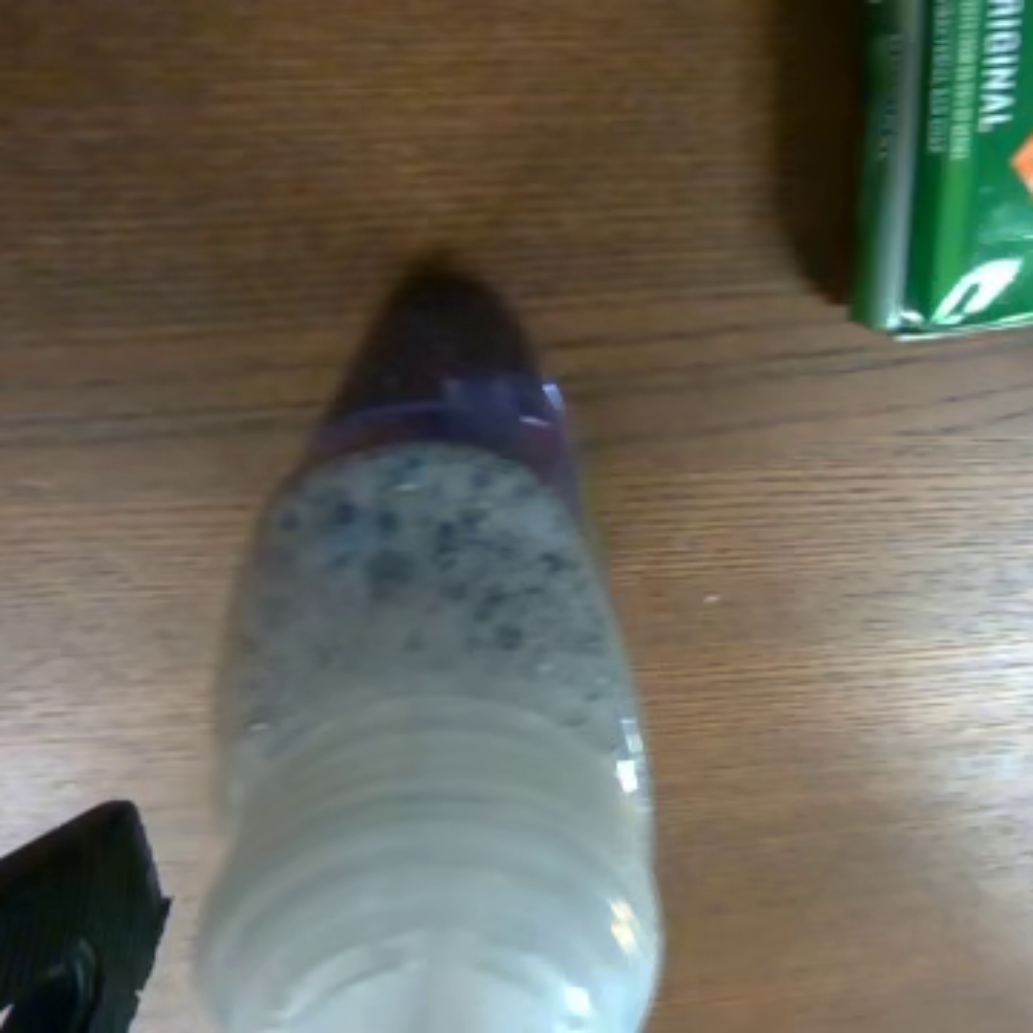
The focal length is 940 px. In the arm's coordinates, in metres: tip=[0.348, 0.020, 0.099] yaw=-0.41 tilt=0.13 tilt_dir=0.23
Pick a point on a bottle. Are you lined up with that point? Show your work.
Bottle: at (428, 905)
Going straight down, the gripper lands at: (606, 848)
Gap right in the picture ~ -0.016 m
Gap up in the picture ~ 0.011 m (measured in the arm's xy plane; from this camera angle, the point appears below the landing spot)
Picture right, in the arm's axes = (cos(yaw), sin(yaw)) = (cos(-0.41), sin(-0.41)) = (0.917, -0.399)
Picture up, in the arm's axes = (-sin(yaw), cos(yaw)) = (0.399, 0.917)
Move = gap right * picture right + gap up * picture up = -0.016 * (0.917, -0.399) + 0.011 * (0.399, 0.917) = (-0.010, 0.016) m
Goal = tip + move = (0.348, 0.020) + (-0.010, 0.016) = (0.338, 0.036) m
Distance to move = sqrt((-0.010)**2 + 0.016**2) = 0.019 m
Lined up (within 0.02 m)? 0.019 < 0.02, so yes
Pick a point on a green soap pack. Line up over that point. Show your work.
Green soap pack: at (1028, 90)
Going straight down, the gripper lands at: (606, 848)
Gap right in the picture ~ 0.077 m
Gap up in the picture ~ 0.077 m
Picture right, in the arm's axes = (cos(yaw), sin(yaw)) = (cos(-0.41), sin(-0.41)) = (0.917, -0.399)
Picture up, in the arm's axes = (-sin(yaw), cos(yaw)) = (0.399, 0.917)
Move = gap right * picture right + gap up * picture up = 0.077 * (0.917, -0.399) + 0.077 * (0.399, 0.917) = (0.101, 0.040) m
Goal = tip + move = (0.348, 0.020) + (0.101, 0.040) = (0.449, 0.060) m
Distance to move = sqrt(0.101**2 + 0.040**2) = 0.109 m
Lined up before moving (within 0.02 m)? 0.109 >= 0.02, so no
